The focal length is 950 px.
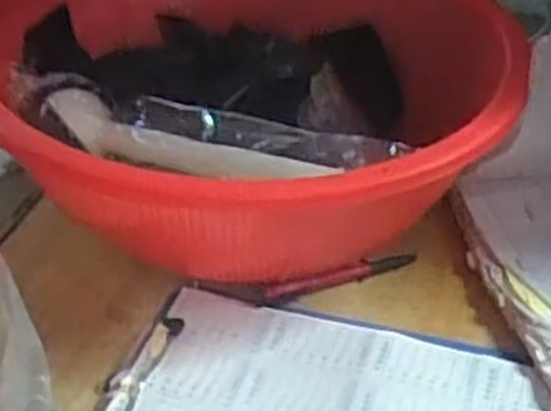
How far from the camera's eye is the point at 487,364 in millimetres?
619

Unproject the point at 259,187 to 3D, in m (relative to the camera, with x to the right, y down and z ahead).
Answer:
(-0.009, -0.010, 0.543)

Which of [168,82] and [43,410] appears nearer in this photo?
[43,410]

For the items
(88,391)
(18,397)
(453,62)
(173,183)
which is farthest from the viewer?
(453,62)

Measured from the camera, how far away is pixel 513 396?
1.954ft

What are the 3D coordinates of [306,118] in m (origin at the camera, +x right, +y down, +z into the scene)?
(0.023, -0.064, 0.697)

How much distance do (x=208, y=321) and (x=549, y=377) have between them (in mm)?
227

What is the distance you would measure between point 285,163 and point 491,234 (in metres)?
0.181

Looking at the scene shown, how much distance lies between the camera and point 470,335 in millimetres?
666

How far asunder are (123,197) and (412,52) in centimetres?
38.0

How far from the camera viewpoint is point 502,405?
23.28 inches

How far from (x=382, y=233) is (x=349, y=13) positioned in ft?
1.119

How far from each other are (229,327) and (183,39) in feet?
0.765

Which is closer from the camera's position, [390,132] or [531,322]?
[531,322]

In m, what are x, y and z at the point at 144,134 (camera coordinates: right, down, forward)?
(-0.094, -0.051, 0.689)

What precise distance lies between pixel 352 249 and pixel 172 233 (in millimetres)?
134

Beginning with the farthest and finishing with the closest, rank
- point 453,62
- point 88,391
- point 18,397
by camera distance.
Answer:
point 453,62, point 88,391, point 18,397

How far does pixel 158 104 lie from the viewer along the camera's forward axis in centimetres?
68.4

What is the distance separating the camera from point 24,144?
1.888 ft

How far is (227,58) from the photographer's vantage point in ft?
2.406

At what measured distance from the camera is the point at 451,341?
640 mm

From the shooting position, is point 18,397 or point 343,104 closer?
point 18,397

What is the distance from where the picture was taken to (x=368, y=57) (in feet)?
2.744
